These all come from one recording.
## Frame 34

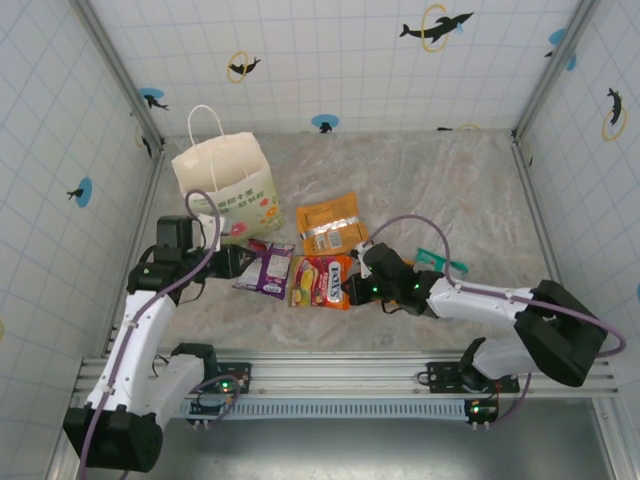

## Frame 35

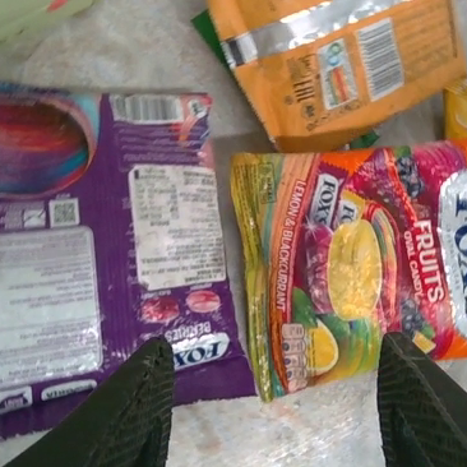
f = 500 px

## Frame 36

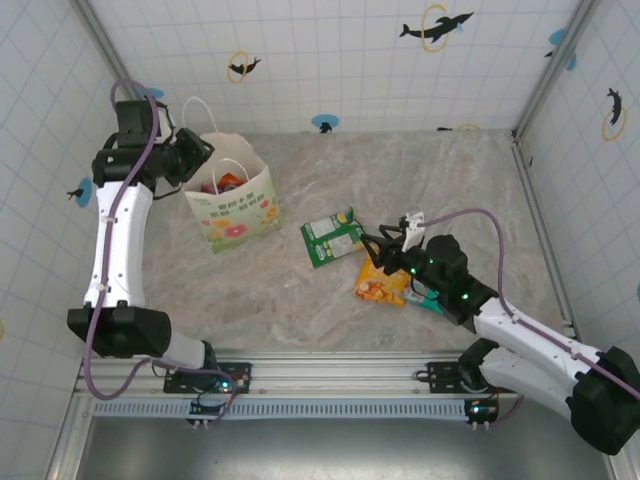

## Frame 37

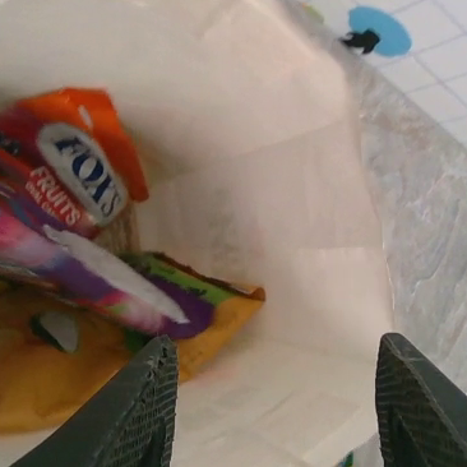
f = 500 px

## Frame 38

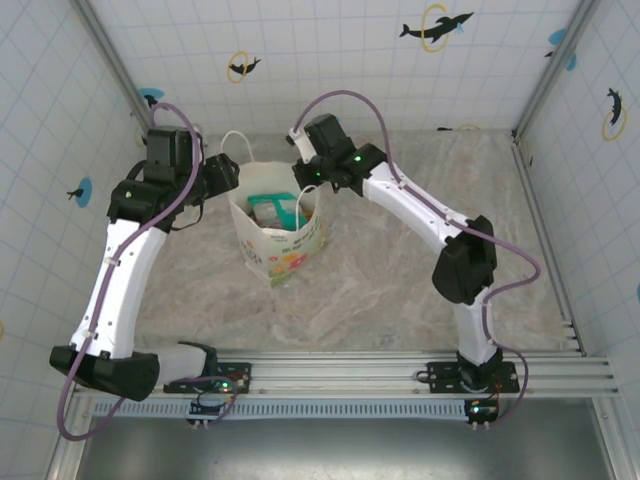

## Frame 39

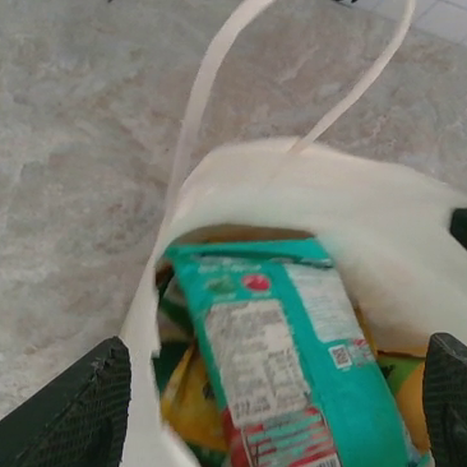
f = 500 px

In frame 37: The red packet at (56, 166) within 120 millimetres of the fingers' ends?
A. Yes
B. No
B.
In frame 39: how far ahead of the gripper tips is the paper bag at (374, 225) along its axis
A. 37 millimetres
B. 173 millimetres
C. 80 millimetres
B.
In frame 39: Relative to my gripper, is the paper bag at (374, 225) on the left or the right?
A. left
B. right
B.
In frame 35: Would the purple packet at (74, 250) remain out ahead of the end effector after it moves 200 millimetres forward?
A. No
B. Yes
A.
